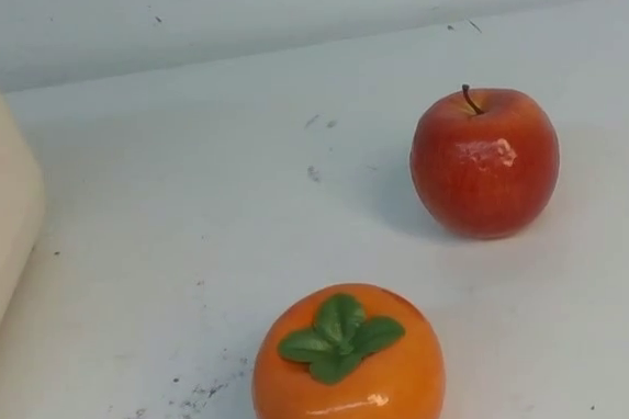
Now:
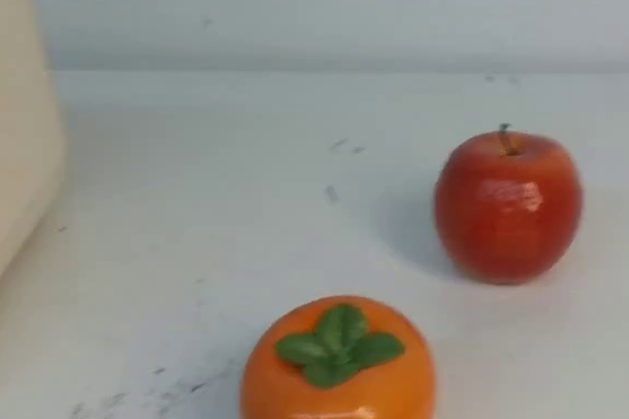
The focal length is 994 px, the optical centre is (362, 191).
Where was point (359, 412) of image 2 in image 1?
[371, 400]
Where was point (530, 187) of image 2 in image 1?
[502, 143]
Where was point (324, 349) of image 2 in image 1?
[326, 342]
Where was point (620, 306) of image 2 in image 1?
[609, 241]
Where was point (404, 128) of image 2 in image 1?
[373, 93]
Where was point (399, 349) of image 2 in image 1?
[399, 331]
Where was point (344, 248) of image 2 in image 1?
[332, 227]
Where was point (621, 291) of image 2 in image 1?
[608, 225]
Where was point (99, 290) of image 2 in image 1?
[101, 309]
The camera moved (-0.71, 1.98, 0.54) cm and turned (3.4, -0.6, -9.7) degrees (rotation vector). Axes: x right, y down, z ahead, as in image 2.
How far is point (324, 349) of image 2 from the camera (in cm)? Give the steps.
In image 1: (326, 342)
Lens distortion: small
Without the rotation = (326, 342) rotated by (-3.4, 0.6, 9.7) degrees = (306, 395)
Disparity in y = 395 - 349 = 46 px
Pixels from centre = 395 - 191 = 204 px
Depth = (focal length · move down - pixels from centre · move ahead) / disparity = (994 · 1.98 - 204 · 0.54) / 46 = (1968.12 - 110.16) / 46 = 1857.96 / 46 = 40.4 cm
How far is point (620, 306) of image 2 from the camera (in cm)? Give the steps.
In image 1: (609, 241)
Lens distortion: small
Without the rotation = (609, 241) rotated by (-3.4, 0.6, 9.7) degrees = (604, 343)
Disparity in y = 343 - 306 = 37 px
Pixels from centre = 343 - 191 = 152 px
Depth = (focal length · move down - pixels from centre · move ahead) / disparity = (994 · 1.98 - 152 · 0.54) / 37 = (1968.12 - 82.08) / 37 = 1886.04 / 37 = 51.0 cm
